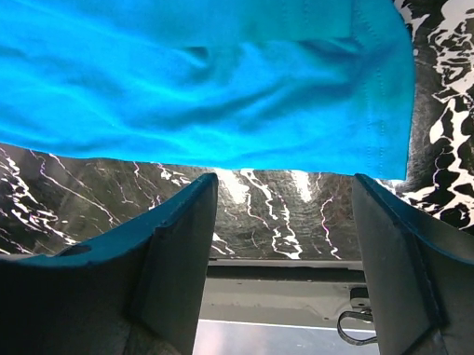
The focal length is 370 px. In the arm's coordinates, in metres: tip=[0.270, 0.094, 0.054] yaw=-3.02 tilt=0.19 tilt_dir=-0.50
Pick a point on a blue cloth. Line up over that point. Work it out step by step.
Blue cloth: pixel (219, 37)
Spot straight below the gripper: (295, 121)
Offset right in the picture ≈ -0.031 m
Offset up in the picture ≈ 0.044 m
Picture right, in the arm's axes = (cos(yaw), sin(yaw)) = (cos(-3.02), sin(-3.02)) = (-0.993, -0.121)
Picture up, in the arm's axes = (-sin(yaw), cos(yaw)) = (0.121, -0.993)
Move = offset right × picture right + offset up × picture up = -0.031 × (-0.993, -0.121) + 0.044 × (0.121, -0.993) = (0.036, -0.040) m
Target = tip + move = (0.270, 0.094) + (0.036, -0.040) = (0.306, 0.054) m
Length of the move = √(0.036² + (-0.040)²) = 0.054 m
Lined up before the move (within 0.02 m)? 0.054 ≥ 0.02, so no
